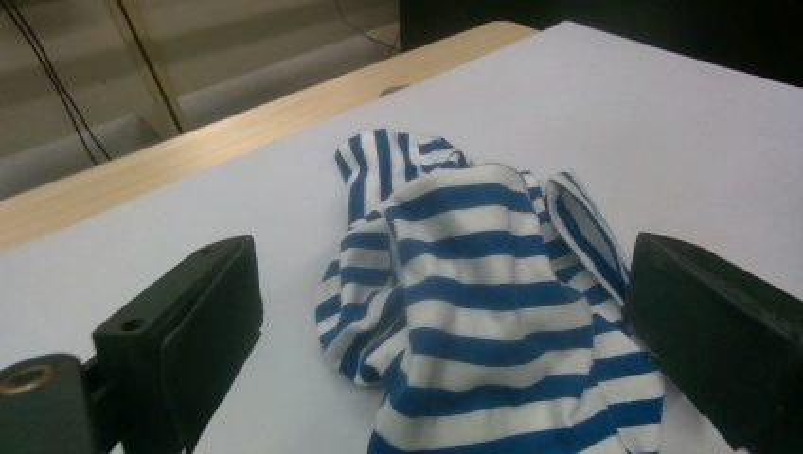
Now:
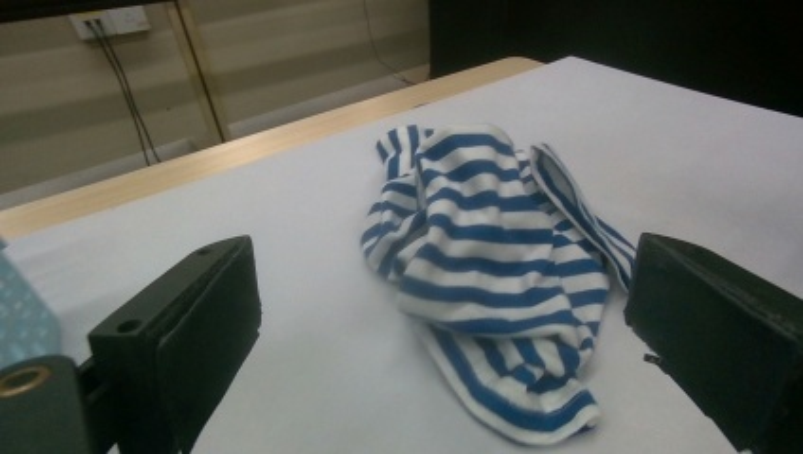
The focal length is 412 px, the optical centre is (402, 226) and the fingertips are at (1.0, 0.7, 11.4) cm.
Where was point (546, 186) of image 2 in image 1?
[569, 235]
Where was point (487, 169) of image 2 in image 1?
[498, 245]
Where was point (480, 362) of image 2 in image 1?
out of view
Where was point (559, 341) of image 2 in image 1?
out of view
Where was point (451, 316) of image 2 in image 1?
out of view
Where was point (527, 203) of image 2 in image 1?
[555, 289]
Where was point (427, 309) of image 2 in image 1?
out of view
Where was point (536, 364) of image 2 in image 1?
out of view
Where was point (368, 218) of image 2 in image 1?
[324, 284]
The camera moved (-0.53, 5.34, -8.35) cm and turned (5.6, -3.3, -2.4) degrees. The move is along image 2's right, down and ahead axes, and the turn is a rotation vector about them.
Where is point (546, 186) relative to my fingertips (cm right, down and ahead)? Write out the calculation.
Match in image 1: (569, 235)
Lens distortion: small
Corrected for the turn = (569, 235) rotated by (-5.6, 3.3, 2.4) degrees = (597, 284)
Disparity in y = 284 - 186 = 98 px
Pixels from centre = 284 - 226 = 58 px
Depth = (focal length · move down - pixels from centre · move ahead) / disparity = (412 · 5.34 - 58 · (-8.35)) / 98 = (2200.08 - (-484.3)) / 98 = 2684.38 / 98 = 27.4 cm
Right of the camera = (x - centre x) · depth / focal length = (546 - 402) · 27.4 / 412 = 9.6 cm
Down from the camera = (y - centre y) · depth / focal length = (186 - 226) · 27.4 / 412 = -2.7 cm
From the fingertips = (right, down, depth) - fingertips = (9.6, -2.7, 27.4) - (1.0, 0.7, 11.4) = (8.6, -3.4, 16.0) cm
Between the fingers? no
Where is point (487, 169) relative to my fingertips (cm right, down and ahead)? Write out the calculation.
Match in image 1: (498, 245)
Lens distortion: small
Corrected for the turn = (498, 245) rotated by (-5.6, 3.3, 2.4) degrees = (523, 291)
Disparity in y = 291 - 169 = 122 px
Pixels from centre = 291 - 226 = 65 px
Depth = (focal length · move down - pixels from centre · move ahead) / disparity = (412 · 5.34 - 65 · (-8.35)) / 122 = (2200.08 - (-542.75)) / 122 = 2742.83 / 122 = 22.5 cm
Right of the camera = (x - centre x) · depth / focal length = (487 - 402) · 22.5 / 412 = 4.6 cm
Down from the camera = (y - centre y) · depth / focal length = (169 - 226) · 22.5 / 412 = -3.1 cm
From the fingertips = (right, down, depth) - fingertips = (4.6, -3.1, 22.5) - (1.0, 0.7, 11.4) = (3.6, -3.8, 11.1) cm
Between the fingers? no
